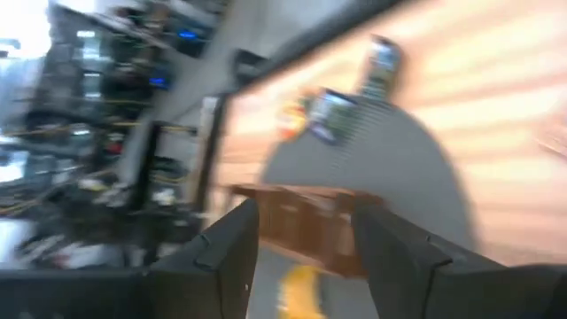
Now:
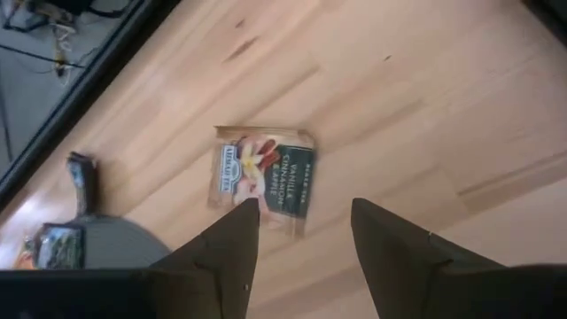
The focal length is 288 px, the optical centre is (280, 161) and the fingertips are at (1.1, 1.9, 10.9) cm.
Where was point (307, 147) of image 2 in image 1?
out of view
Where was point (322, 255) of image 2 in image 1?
out of view
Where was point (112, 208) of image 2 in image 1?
[397, 98]
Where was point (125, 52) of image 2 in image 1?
out of view
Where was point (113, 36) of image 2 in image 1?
out of view
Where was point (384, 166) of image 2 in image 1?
out of view
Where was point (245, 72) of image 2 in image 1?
out of view
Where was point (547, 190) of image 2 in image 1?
out of view
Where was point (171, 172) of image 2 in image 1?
[490, 87]
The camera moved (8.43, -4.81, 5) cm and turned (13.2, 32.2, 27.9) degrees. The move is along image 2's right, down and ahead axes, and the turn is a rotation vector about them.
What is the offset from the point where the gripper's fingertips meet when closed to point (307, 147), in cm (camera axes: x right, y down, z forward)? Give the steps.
Same point in image 1: out of view, so can't triangulate
Depth ~ 17.8 cm
Right of the camera = (x - centre x) * depth / focal length = (307 - 280) * 17.8 / 288 = 1.7 cm
Down from the camera = (y - centre y) * depth / focal length = (147 - 161) * 17.8 / 288 = -0.9 cm
Offset = (right, down, depth) - fingertips = (1.7, -0.9, 17.8) - (1.1, 1.9, 10.9) = (0.6, -2.8, 6.9) cm
Between the fingers? no
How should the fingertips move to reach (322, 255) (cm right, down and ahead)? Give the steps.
Same point in image 1: out of view, so can't triangulate
Depth ~ 17.0 cm
Right of the camera = (x - centre x) * depth / focal length = (322 - 280) * 17.0 / 288 = 2.5 cm
Down from the camera = (y - centre y) * depth / focal length = (255 - 161) * 17.0 / 288 = 5.5 cm
Offset = (right, down, depth) - fingertips = (2.5, 5.5, 17.0) - (1.1, 1.9, 10.9) = (1.4, 3.6, 6.1) cm
Between the fingers? no
